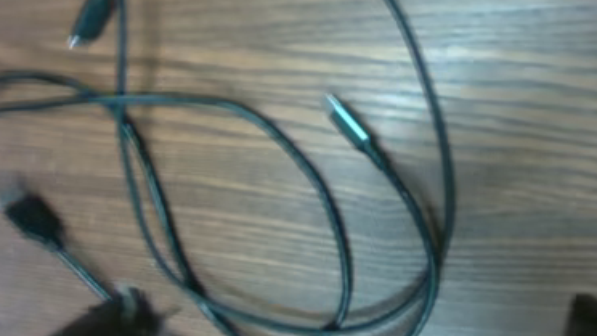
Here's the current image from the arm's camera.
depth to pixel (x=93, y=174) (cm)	30.2
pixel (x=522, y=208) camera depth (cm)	23.1
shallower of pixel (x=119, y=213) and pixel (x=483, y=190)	pixel (x=483, y=190)
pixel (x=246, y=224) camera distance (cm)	27.8
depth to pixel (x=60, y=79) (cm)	29.9
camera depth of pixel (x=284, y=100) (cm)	26.0
